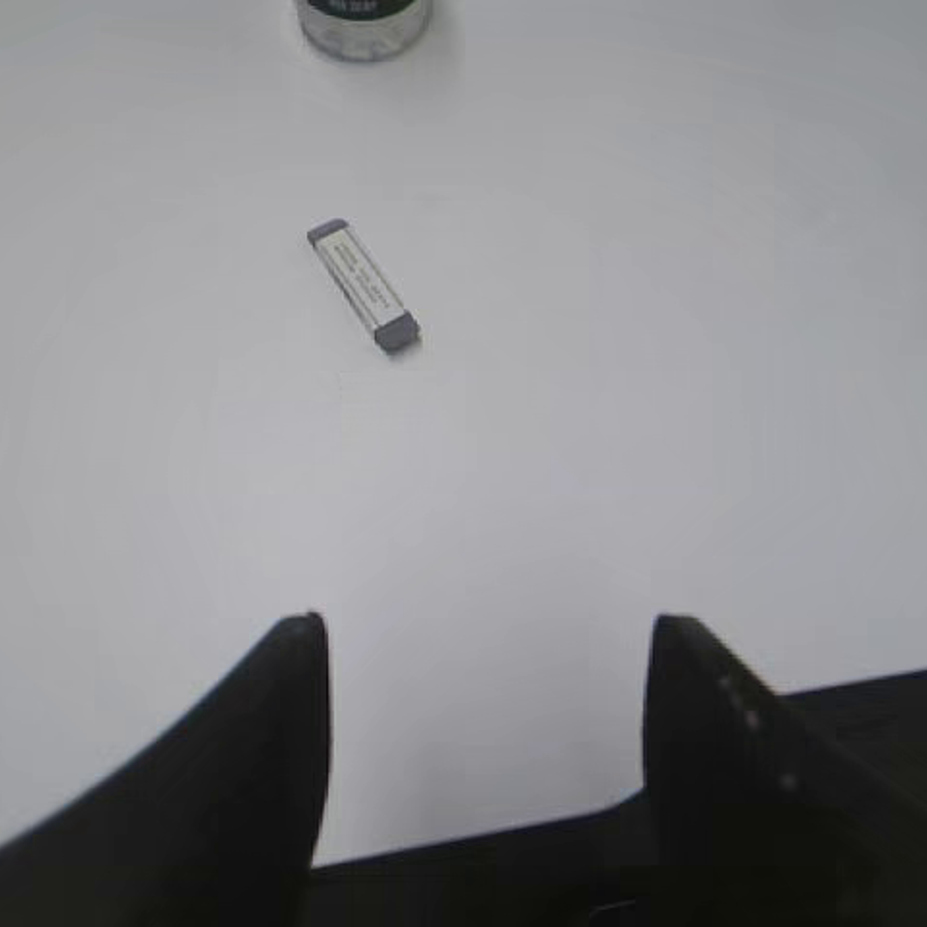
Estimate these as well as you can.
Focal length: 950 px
If you scatter-plot the objects' pixel coordinates on matplotlib's default y-up axes without inverting them, which of the grey-ended white eraser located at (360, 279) or the bottle located at (356, 29) is plotted lower?
the bottle
Suppose the image is mirrored top-to-bottom; is the bottle located at (356, 29) then positioned lower in it than the grey-ended white eraser?
yes
Suppose the gripper grabbed at its current spot and missed the grey-ended white eraser; from the camera's view, was the miss to the left or right of the grey-ended white eraser?
right
Which direction, right or left, do you sweep the grey-ended white eraser to get it closer to the gripper, as the camera sees it?
right
Fill the blank with right or left so the sentence is correct for the camera view: 'The gripper is not to the ___ of the bottle located at (356, 29).'
left
